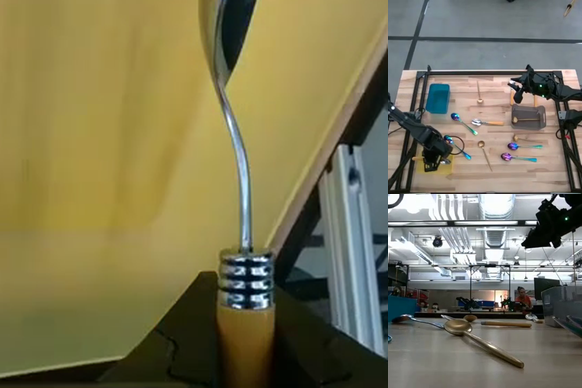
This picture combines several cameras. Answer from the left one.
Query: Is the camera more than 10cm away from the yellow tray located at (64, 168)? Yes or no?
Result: Yes
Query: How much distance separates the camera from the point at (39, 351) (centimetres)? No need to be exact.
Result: 17cm
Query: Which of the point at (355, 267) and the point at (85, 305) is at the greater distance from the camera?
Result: The point at (355, 267)
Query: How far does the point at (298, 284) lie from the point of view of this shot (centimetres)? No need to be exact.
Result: 29cm
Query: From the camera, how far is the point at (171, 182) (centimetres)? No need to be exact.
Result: 21cm
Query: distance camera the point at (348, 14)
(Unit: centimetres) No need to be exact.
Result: 20cm
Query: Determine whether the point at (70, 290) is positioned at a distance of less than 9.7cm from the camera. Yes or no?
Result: No
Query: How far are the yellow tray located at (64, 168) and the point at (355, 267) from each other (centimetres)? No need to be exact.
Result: 16cm
